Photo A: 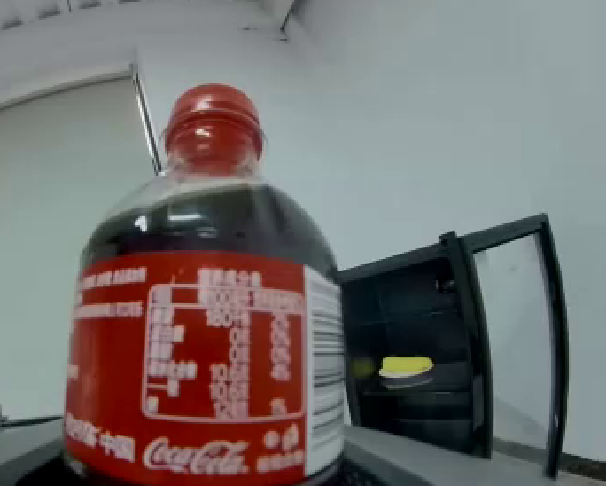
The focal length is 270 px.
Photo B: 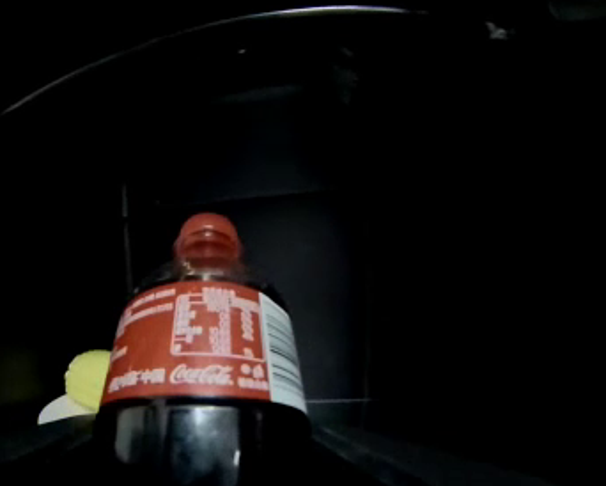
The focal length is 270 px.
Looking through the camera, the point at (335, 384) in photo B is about 26.6 cm away.
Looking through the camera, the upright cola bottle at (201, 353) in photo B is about 7.8 cm away.
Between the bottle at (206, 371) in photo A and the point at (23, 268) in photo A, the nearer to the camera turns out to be the bottle at (206, 371) in photo A.
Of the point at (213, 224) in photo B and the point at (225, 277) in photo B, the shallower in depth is the point at (225, 277) in photo B.
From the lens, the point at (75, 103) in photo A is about 110.9 cm away.
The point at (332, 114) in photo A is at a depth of 168.3 cm.
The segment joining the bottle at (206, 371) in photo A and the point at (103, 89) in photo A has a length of 187.1 cm.
